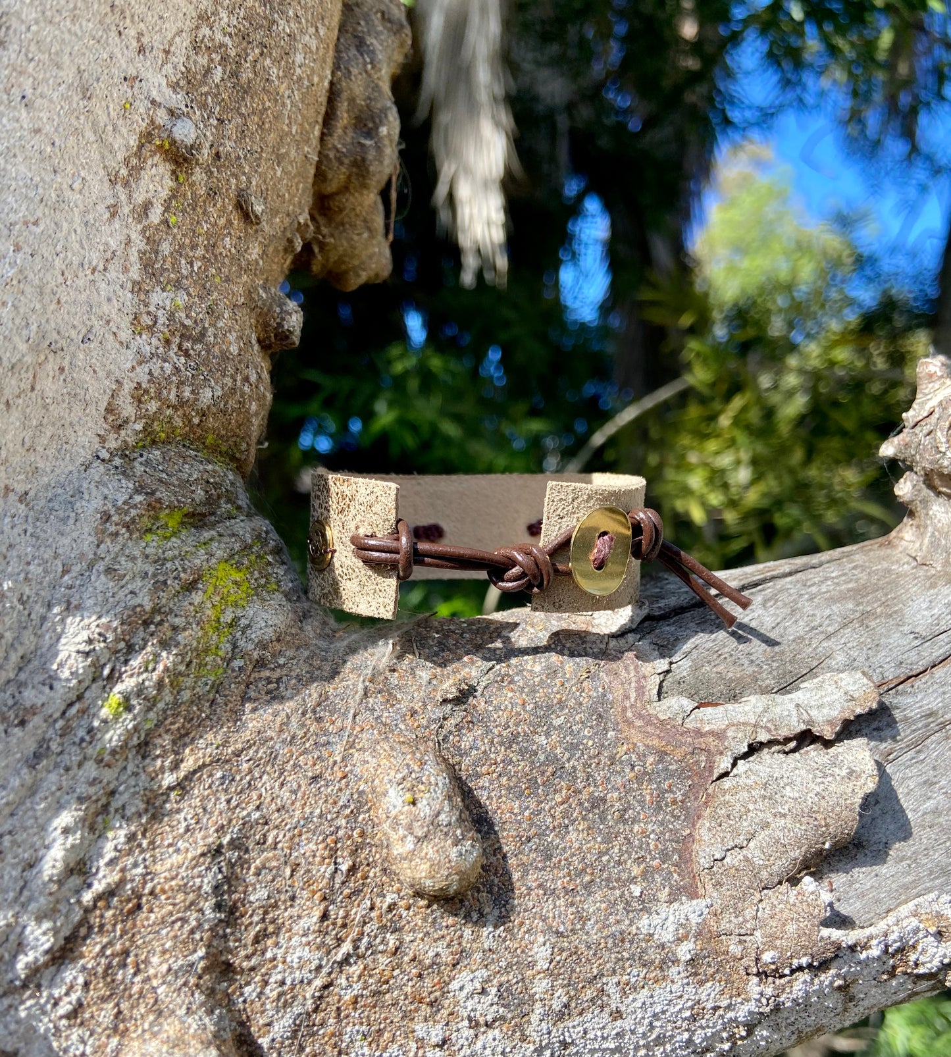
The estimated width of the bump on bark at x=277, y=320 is 1cm.
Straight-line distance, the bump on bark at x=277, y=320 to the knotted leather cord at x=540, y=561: 7cm.
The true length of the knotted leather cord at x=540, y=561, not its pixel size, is 8cm.
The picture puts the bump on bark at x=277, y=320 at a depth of 25cm.
